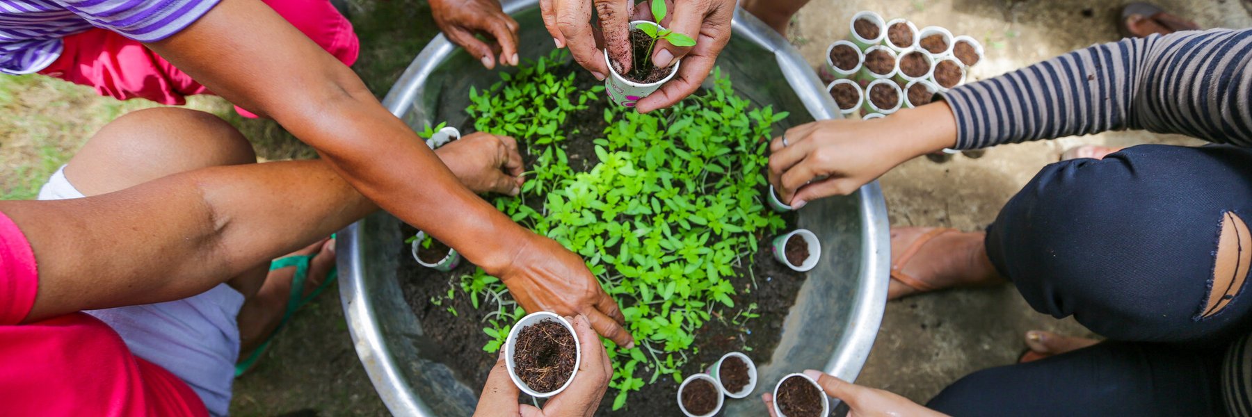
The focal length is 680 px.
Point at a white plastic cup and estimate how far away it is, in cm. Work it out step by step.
Position in the image: (629, 87)
Edge pixels: (615, 101), (663, 28)
Apparent span = √((663 − 615)² + (101 − 28)²) = 87 px
Actual span ≈ 6.8 cm
Distance from the camera = focal length × actual span ÷ apparent span = 680 × 6.8 ÷ 87 = 53.1 cm
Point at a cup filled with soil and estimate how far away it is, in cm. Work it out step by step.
Position in the image: (638, 69)
Edge pixels: (622, 105), (656, 24)
Apparent span = √((656 − 622)² + (105 − 24)²) = 88 px
Actual span ≈ 6.8 cm
Distance from the camera = focal length × actual span ÷ apparent span = 680 × 6.8 ÷ 88 = 52.5 cm
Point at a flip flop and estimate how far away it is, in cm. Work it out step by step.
Position in the image: (291, 302)
Edge pixels: (238, 376), (332, 237)
Apparent span = √((332 − 238)² + (376 − 237)²) = 168 px
Actual span ≈ 20.0 cm
Distance from the camera = focal length × actual span ÷ apparent span = 680 × 20.0 ÷ 168 = 81.0 cm
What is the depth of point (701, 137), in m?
0.694
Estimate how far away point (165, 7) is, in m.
0.441
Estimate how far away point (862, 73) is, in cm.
95.7
